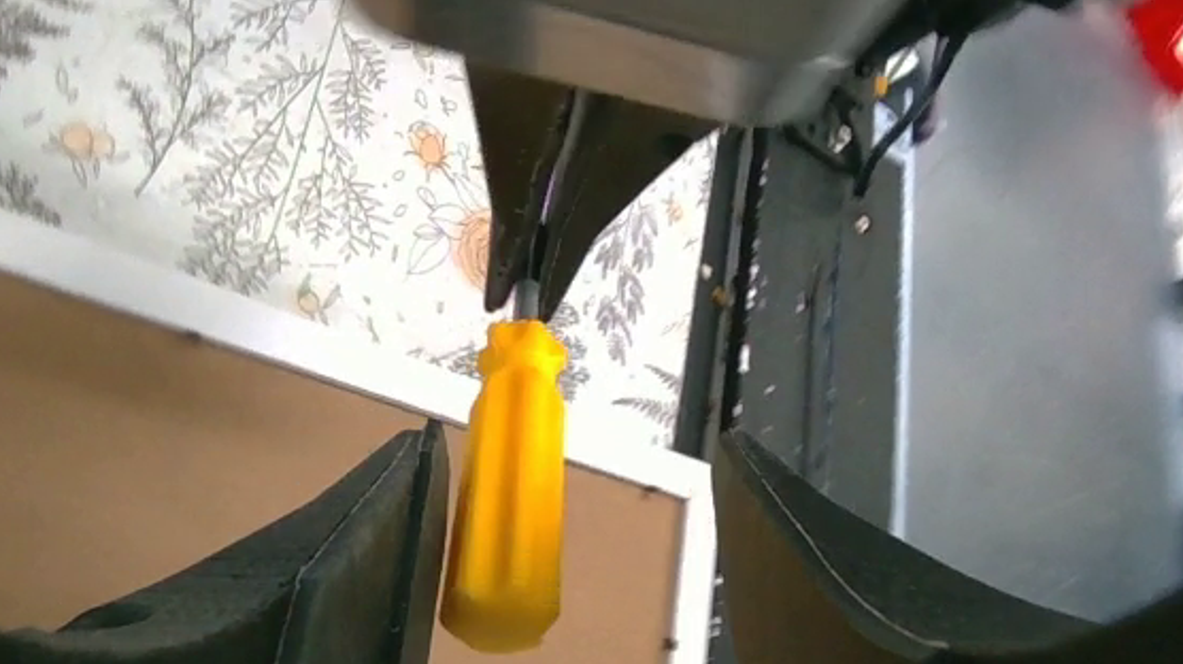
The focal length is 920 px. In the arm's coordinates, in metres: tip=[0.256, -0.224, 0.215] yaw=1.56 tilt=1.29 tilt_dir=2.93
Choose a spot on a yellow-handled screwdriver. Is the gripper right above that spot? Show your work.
Yellow-handled screwdriver: at (505, 565)
Where the gripper would land: (562, 445)
Gap right in the picture: about -0.015 m
Gap up in the picture: about -0.021 m
Picture right, in the arm's axes = (cos(yaw), sin(yaw)) = (cos(1.56), sin(1.56)) = (0.011, 1.000)
Picture up, in the arm's axes = (-sin(yaw), cos(yaw)) = (-1.000, 0.011)
Move = gap right * picture right + gap up * picture up = -0.015 * (0.011, 1.000) + (-0.021) * (-1.000, 0.011) = (0.021, -0.015) m
Target = tip + move = (0.256, -0.224) + (0.021, -0.015) = (0.277, -0.239) m
Distance to move = sqrt(0.021^2 + (-0.015)^2) = 0.026 m
Lined up (within 0.02 m)? 0.026 >= 0.02, so no
